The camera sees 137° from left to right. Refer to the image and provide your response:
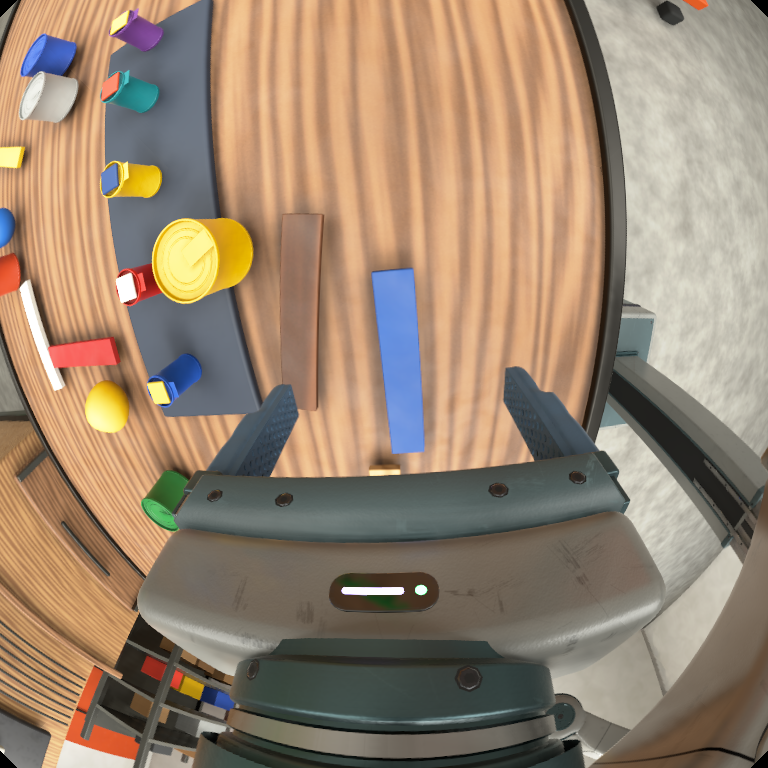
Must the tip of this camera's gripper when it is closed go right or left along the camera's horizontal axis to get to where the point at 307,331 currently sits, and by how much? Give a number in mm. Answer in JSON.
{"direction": "left", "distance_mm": 66}

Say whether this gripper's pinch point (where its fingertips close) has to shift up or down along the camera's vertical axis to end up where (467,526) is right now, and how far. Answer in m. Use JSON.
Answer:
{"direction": "down", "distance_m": 0.025}

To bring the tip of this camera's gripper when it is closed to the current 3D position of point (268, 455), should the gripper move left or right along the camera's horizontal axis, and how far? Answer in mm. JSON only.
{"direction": "left", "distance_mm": 56}

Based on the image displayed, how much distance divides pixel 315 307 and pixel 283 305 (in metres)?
0.03

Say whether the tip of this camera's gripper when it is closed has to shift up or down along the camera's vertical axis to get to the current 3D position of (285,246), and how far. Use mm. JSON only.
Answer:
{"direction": "up", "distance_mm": 104}

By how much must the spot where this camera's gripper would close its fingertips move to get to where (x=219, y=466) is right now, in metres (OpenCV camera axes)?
(-0.067, 0.026, -0.060)

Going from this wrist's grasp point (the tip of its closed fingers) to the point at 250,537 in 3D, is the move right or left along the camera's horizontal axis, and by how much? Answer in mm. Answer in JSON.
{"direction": "left", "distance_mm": 37}

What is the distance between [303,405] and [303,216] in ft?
0.50

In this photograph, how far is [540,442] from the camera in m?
0.11

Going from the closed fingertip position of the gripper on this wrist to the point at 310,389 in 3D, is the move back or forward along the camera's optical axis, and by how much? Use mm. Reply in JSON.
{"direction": "forward", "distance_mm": 97}

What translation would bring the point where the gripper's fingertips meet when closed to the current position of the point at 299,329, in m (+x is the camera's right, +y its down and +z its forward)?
(-0.072, -0.046, 0.074)

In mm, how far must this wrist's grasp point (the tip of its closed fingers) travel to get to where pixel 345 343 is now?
113

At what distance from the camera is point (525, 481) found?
68 millimetres

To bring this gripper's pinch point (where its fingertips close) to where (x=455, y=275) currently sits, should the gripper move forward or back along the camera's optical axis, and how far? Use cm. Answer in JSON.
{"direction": "forward", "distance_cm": 6.9}

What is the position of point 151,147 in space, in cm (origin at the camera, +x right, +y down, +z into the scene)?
(-20.2, -20.6, 17.1)

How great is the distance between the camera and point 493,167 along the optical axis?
7.55 inches

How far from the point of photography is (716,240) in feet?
2.62

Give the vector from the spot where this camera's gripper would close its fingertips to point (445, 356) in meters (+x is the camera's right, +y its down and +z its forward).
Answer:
(0.044, -0.027, 0.100)

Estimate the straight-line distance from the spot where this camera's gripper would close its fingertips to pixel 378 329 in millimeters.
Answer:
85
